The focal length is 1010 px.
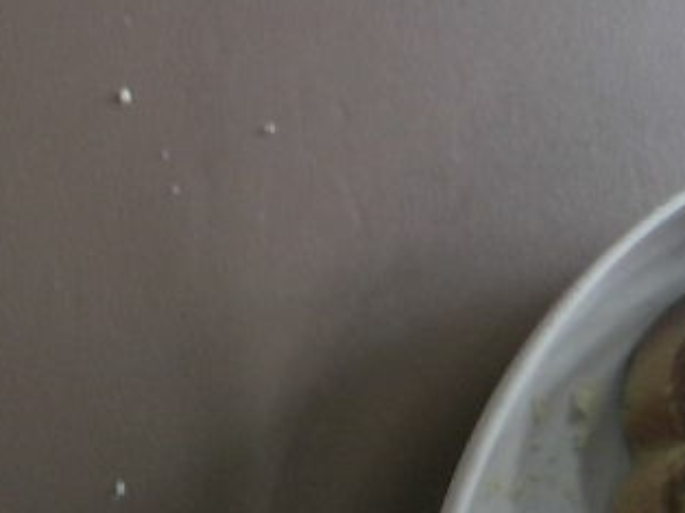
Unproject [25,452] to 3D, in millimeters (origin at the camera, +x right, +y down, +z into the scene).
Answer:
(-47, 29, 152)

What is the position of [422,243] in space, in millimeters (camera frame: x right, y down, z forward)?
(14, -2, 177)

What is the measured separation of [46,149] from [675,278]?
0.112 metres

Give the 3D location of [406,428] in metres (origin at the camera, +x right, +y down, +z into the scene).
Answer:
(0.011, 0.029, 0.173)

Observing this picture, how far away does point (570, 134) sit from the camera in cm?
19.0

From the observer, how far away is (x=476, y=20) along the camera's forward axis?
18.5 centimetres

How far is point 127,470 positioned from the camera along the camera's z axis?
0.515 ft

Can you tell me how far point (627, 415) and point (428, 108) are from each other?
64 mm

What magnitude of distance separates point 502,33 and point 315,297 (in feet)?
0.203

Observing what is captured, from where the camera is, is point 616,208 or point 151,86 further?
point 616,208

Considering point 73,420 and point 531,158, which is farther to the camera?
point 531,158

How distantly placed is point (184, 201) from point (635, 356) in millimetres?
84

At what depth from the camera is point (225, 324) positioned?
16.4 cm

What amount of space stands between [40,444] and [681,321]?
108 mm

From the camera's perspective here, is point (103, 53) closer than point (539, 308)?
Yes

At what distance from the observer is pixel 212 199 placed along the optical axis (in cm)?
16.5

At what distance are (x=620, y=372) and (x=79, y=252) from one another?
0.314 feet

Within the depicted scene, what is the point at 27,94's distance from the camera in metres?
0.156

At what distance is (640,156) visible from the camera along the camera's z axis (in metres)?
0.196

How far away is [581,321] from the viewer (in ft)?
0.579

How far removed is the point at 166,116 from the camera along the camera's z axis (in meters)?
0.164
